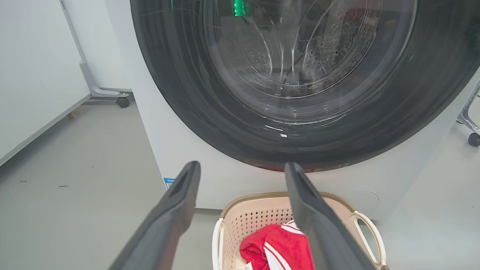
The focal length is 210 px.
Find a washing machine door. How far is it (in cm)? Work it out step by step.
Pixel: (403, 124)
Endpoints: (151, 76), (471, 76)
Apparent size = 471 − 151 = 320 px
Actual size ≈ 45.4 cm
Distance = focal length × actual size ÷ apparent size = 210 × 45.4 ÷ 320 = 29.8 cm
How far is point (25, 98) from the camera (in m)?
0.71
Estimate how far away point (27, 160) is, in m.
0.77
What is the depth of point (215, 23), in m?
0.33
